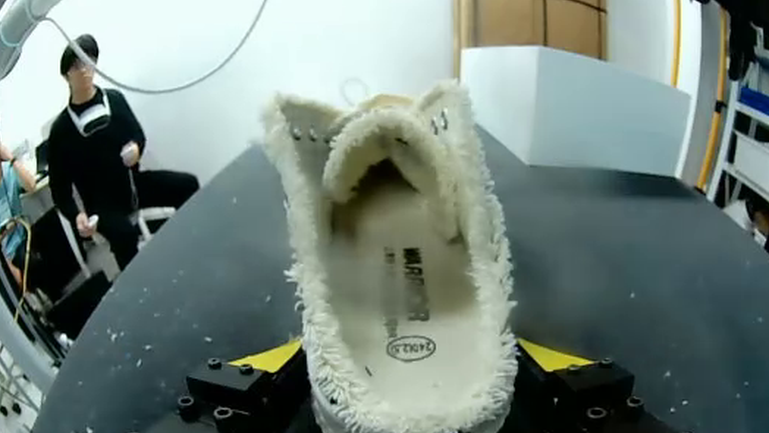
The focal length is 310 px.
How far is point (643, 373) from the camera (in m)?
0.11
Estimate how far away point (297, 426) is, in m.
0.10
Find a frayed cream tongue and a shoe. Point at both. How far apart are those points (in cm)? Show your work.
Frayed cream tongue: pixel (394, 134), depth ≈ 12.7 cm
Shoe: pixel (401, 270), depth ≈ 14.4 cm
Gap across the image ≈ 6.0 cm
Depth gap = 14.4 − 12.7 = 1.7 cm
Total distance = √(gap across the image² + depth gap²) = √(6.0² + 1.7²) = 6.2 cm
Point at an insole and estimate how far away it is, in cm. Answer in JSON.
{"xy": [404, 300], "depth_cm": 13.0}
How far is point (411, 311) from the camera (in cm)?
12.5
